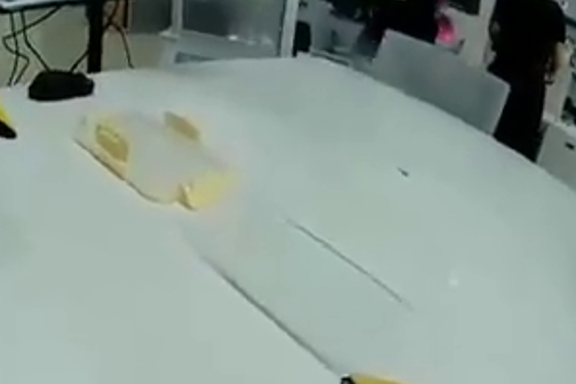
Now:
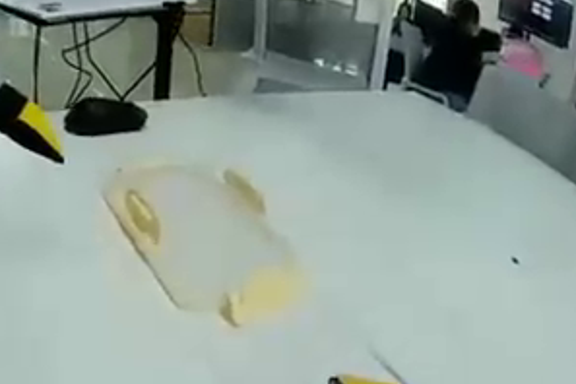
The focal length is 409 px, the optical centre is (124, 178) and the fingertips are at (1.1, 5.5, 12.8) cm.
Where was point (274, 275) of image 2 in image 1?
[216, 179]
